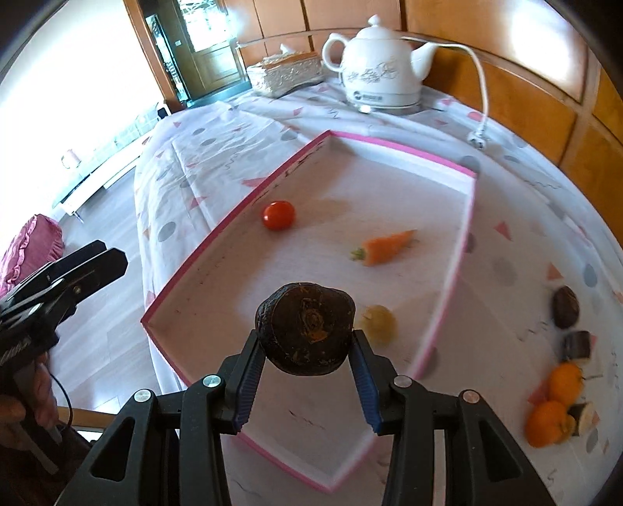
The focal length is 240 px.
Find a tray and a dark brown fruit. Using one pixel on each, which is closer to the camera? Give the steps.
Tray: at (353, 188), depth ~ 23.8 cm
Dark brown fruit: at (303, 325), depth ~ 10.5 cm
Compare the depths: 10.5 < 23.8
Closer to the camera: dark brown fruit
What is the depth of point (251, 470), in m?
0.122
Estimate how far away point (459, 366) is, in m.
0.139
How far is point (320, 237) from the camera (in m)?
0.211
